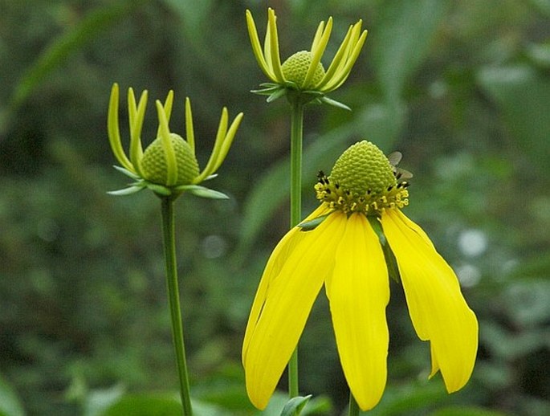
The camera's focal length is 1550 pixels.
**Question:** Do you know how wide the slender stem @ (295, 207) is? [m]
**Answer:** Probably around 0.002 m.

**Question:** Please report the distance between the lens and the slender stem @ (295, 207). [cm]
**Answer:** About 34.3 cm from the camera.

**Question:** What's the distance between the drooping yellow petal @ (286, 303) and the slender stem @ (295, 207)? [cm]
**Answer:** Just about 2.9 cm.

